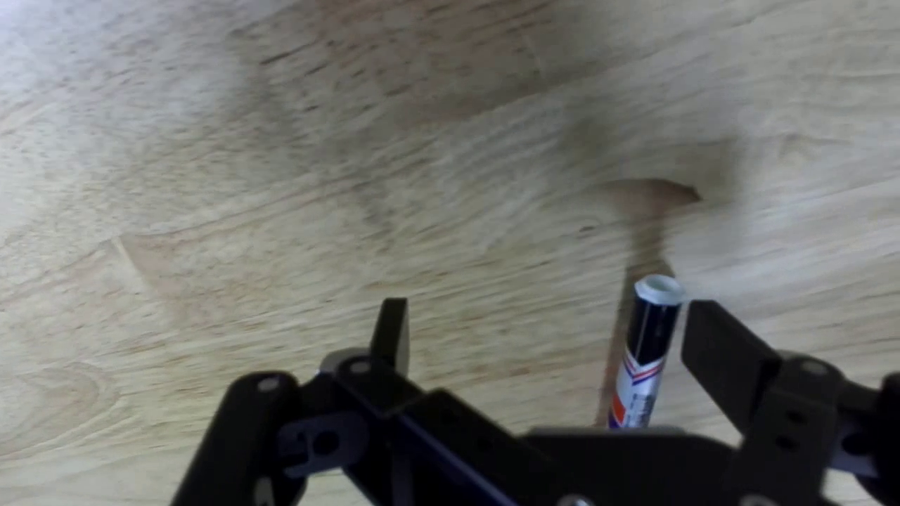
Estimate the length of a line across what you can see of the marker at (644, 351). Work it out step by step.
Real size ≈ 1.4 cm
Endpoints: (625, 348), (665, 356)
Apparent size = √((665 − 625)² + (356 − 348)²) = 41 px
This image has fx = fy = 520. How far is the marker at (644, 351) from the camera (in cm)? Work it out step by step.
Depth = focal length × real size / apparent size = 520 × 1.4 / 41 = 17.8 cm
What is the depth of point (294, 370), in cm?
23.5
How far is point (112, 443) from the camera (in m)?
0.28
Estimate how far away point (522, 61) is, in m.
0.16
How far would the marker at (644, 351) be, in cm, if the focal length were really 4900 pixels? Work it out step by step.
Depth = focal length × real size / apparent size = 4900 × 1.4 / 41 = 167.3 cm
